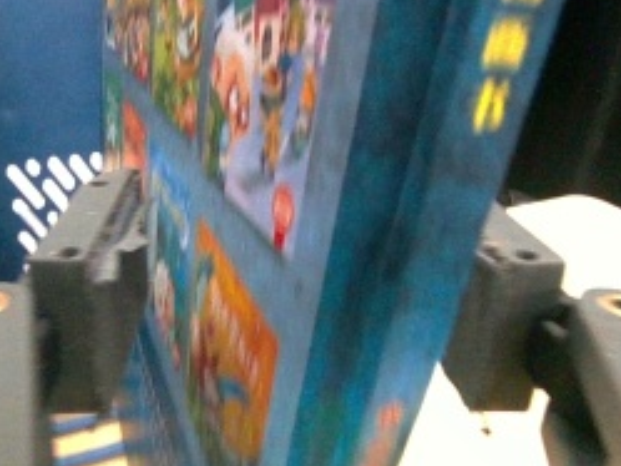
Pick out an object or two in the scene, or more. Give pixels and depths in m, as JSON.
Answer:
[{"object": "book", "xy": [298, 170], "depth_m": 0.061}]

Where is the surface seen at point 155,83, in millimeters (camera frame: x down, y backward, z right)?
(-38, -131, -39)

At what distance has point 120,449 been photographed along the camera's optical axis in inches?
10.79

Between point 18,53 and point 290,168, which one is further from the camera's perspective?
point 18,53

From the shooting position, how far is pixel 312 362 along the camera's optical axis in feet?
0.200

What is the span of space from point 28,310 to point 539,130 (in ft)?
5.246

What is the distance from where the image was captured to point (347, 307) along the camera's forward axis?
0.191 ft

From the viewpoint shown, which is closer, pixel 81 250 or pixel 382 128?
pixel 382 128

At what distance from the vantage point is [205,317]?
3.71 inches

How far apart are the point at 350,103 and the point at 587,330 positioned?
0.047 meters

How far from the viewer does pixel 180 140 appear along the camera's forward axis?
10.3 cm

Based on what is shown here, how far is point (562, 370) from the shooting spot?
0.079 meters

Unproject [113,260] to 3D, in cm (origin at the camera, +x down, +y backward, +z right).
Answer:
(0.4, -8.1, -3.1)

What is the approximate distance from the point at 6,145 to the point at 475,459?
0.297 m

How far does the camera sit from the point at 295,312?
0.063 metres

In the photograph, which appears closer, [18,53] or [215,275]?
[215,275]

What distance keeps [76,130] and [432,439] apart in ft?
0.844

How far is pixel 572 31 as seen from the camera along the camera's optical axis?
1378mm
